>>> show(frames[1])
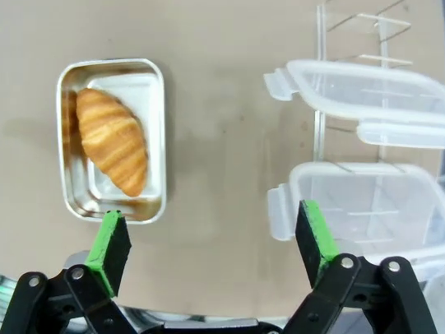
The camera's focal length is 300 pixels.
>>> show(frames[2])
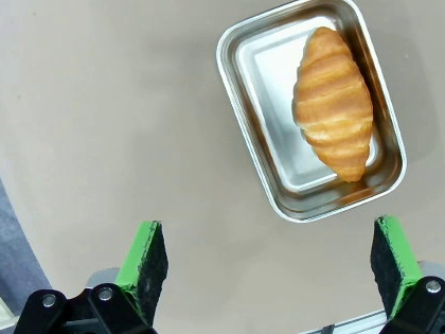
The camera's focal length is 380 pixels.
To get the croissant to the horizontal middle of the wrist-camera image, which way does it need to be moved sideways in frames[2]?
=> left
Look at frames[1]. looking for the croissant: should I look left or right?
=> left
